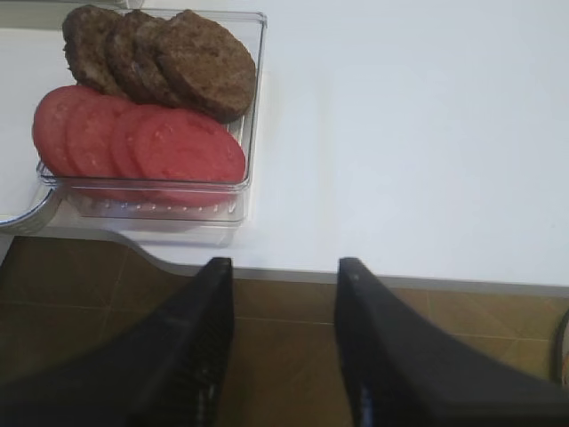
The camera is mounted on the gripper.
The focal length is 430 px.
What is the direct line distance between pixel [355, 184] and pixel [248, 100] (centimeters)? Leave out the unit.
11.1
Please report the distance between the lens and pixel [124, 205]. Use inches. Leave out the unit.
11.9
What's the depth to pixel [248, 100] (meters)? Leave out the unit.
0.355
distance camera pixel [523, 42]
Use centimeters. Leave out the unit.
44.1
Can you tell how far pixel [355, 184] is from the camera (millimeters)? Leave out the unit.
333
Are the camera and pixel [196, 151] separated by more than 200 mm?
Yep
